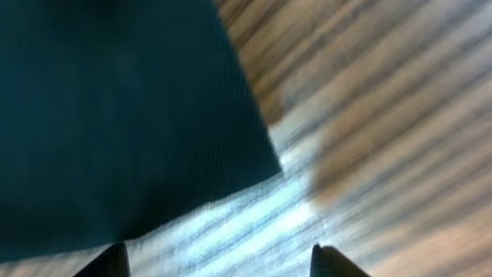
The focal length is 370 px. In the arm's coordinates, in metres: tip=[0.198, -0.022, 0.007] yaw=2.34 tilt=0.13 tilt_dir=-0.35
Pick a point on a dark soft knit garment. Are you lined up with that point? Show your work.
Dark soft knit garment: pixel (67, 123)
Spot straight below the gripper: (235, 214)
Gap right in the picture ≈ -0.047 m
Gap up in the picture ≈ 0.028 m
Picture right, in the arm's axes = (cos(yaw), sin(yaw)) = (cos(2.34), sin(2.34)) = (-0.696, 0.718)
Picture up, in the arm's axes = (-sin(yaw), cos(yaw)) = (-0.718, -0.696)
Move = gap right × picture right + gap up × picture up = -0.047 × (-0.696, 0.718) + 0.028 × (-0.718, -0.696) = (0.013, -0.053) m
Goal = tip + move = (0.198, -0.022) + (0.013, -0.053) = (0.211, -0.075) m
Length of the move = √(0.013² + (-0.053)²) = 0.055 m
Lined up (within 0.02 m)? 0.055 ≥ 0.02, so no
